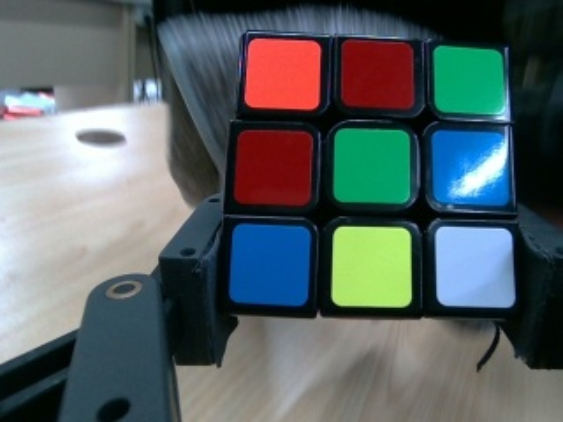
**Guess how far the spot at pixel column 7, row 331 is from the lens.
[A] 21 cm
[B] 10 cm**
[A]

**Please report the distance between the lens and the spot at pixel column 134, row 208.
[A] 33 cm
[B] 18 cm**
[A]

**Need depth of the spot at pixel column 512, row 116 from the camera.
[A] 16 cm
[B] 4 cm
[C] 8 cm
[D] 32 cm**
[C]

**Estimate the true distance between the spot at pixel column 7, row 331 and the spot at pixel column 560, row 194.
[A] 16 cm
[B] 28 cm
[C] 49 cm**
[B]

